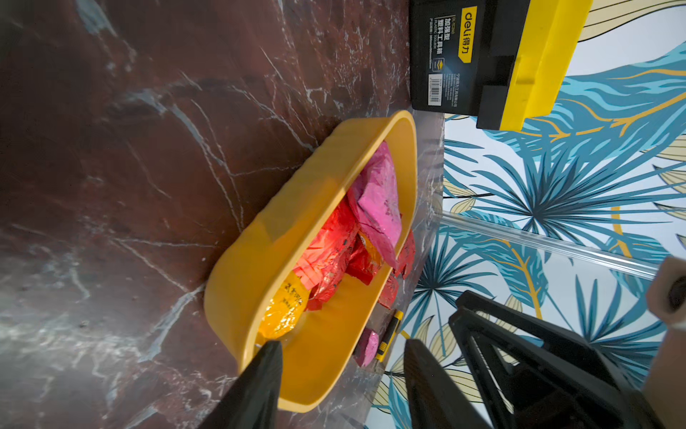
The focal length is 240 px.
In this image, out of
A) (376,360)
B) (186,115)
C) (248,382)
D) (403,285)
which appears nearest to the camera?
(248,382)

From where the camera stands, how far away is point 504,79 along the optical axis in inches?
11.38

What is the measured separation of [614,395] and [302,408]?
0.611ft

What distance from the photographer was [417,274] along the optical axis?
2.543 feet

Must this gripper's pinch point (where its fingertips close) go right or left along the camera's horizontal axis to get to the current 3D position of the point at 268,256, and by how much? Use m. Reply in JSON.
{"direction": "left", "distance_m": 0.042}

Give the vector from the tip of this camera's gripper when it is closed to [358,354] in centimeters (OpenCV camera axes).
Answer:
(2.8, 16.2, 29.4)

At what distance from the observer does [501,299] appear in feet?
2.52

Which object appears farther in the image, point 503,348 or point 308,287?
point 308,287

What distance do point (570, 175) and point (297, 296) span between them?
29.50 inches

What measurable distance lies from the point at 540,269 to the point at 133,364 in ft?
3.30

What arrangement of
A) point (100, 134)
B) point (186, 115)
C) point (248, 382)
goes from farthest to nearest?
1. point (186, 115)
2. point (100, 134)
3. point (248, 382)

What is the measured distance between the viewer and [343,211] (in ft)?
0.59

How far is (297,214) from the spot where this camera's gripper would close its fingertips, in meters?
0.08

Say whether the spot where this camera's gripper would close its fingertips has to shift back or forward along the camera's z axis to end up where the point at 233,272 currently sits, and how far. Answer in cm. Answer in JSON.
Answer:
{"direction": "forward", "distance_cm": 5.0}

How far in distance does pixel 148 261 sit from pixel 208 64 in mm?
108

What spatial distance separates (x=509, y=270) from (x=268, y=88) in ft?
3.02

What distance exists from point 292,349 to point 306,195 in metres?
0.16

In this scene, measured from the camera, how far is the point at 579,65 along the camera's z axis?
42.6cm

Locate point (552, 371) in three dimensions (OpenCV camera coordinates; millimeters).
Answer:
(112, 78, 127)

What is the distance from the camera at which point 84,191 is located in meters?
0.10

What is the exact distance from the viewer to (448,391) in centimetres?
6.7

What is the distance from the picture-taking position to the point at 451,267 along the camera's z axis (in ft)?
2.86

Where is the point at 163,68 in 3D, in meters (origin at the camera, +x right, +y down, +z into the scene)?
(-0.088, -0.067, 0.118)

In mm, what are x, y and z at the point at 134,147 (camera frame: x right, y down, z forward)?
(-100, -30, 116)

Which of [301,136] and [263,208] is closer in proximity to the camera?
[263,208]

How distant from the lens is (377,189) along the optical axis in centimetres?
15.7

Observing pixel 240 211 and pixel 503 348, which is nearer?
pixel 503 348
